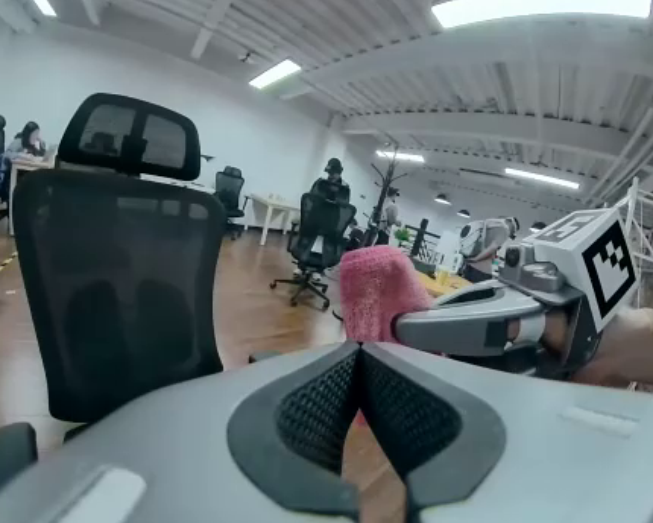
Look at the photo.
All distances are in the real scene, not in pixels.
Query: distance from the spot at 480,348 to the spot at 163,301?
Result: 0.61 meters
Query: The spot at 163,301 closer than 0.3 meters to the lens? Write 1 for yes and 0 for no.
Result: 0
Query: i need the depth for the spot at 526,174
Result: 2.74 meters
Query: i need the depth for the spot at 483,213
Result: 4.19 meters
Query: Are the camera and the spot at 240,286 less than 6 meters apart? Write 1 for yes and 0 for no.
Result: 1
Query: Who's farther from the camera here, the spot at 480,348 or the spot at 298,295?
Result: The spot at 298,295
